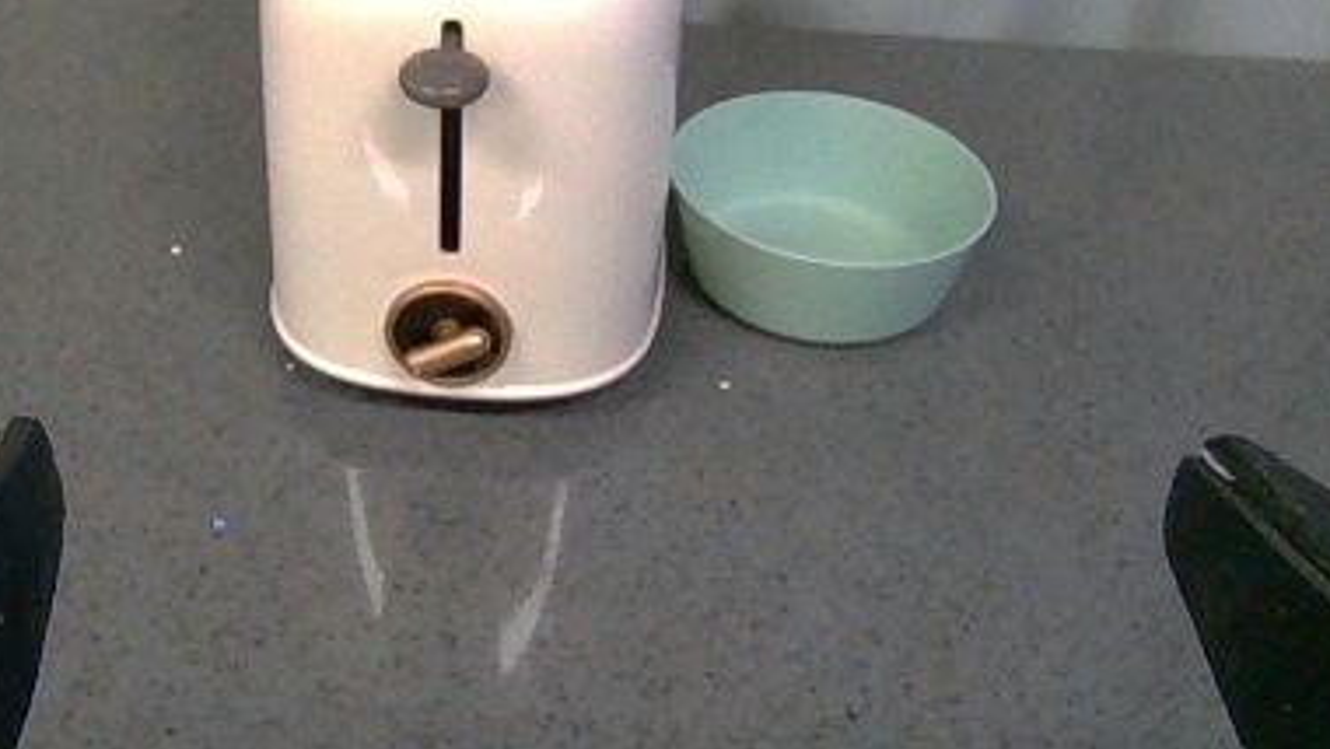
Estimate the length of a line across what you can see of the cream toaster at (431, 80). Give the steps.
Actual size ≈ 12.1 cm
Edge pixels: (264, 80), (673, 80)
Size in pixels = 673 − 264 = 409 px
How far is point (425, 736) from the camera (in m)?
0.36
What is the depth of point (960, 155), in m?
0.53
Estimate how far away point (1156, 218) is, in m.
0.59
